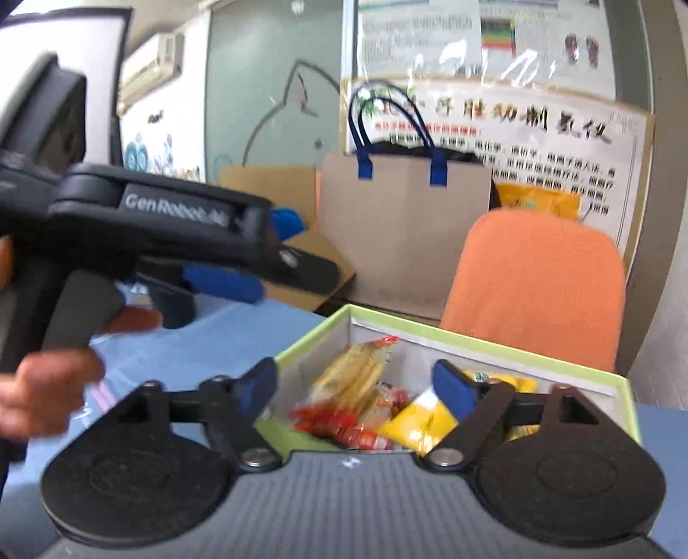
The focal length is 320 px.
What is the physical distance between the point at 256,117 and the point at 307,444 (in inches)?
53.60

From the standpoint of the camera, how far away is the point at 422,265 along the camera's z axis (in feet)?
2.495

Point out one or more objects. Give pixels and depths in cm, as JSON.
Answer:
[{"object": "cracker pack", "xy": [355, 376], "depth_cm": 24.8}, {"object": "box", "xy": [473, 342], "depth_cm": 26.5}]

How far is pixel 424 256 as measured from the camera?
29.63 inches

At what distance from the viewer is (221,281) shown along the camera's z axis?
0.650 ft

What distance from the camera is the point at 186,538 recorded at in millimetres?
32

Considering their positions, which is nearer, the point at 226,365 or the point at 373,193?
the point at 226,365

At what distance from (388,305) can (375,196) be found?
0.278 m

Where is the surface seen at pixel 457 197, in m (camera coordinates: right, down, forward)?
(0.236, -0.204, 0.685)

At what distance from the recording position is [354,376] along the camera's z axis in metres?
0.249

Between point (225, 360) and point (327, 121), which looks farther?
point (327, 121)

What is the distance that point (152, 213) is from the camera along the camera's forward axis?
0.087 metres

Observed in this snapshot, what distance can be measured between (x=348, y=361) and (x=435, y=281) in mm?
541

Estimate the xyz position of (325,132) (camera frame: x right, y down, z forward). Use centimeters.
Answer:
(-10.2, -56.3, 107.3)

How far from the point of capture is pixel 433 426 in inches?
7.34

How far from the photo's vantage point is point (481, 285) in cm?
58.4

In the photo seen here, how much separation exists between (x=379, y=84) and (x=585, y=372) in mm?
953

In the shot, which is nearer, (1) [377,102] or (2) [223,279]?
(2) [223,279]
